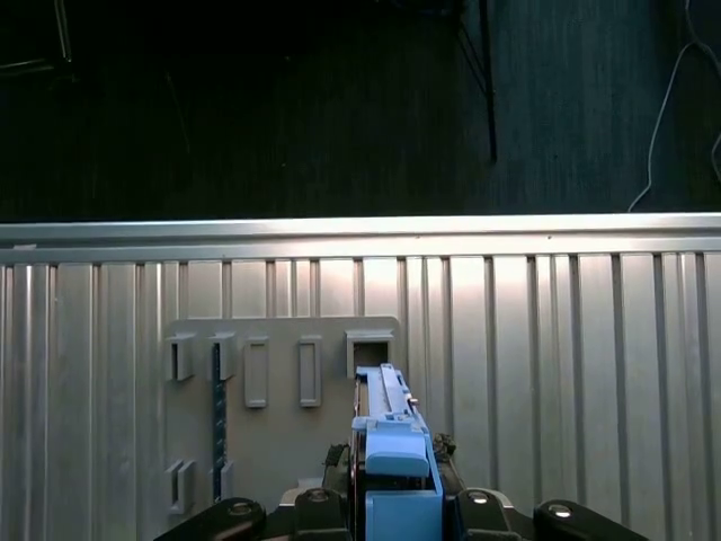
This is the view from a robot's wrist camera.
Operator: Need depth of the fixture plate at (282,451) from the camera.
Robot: 38.6 centimetres.
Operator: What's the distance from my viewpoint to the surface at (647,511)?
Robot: 39.8 centimetres.
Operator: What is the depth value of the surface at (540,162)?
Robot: 119.0 centimetres.
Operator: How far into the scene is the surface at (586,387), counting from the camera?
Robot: 40.0 centimetres.
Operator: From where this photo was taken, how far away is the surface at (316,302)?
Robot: 39.9 centimetres.
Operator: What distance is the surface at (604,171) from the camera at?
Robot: 119.3 centimetres.
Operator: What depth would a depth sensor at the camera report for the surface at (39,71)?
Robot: 120.6 centimetres.
